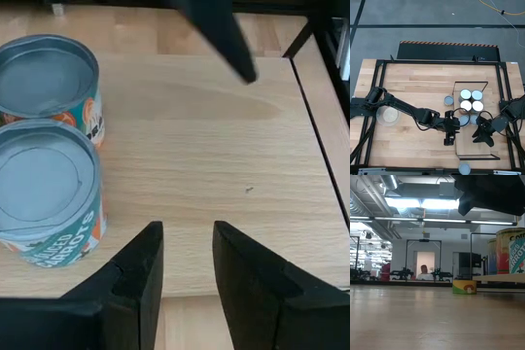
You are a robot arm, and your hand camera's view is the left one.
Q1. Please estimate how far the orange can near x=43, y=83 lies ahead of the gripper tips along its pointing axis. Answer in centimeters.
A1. Around 9.2 cm forward.

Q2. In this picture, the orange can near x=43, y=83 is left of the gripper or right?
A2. From what I can see, left.

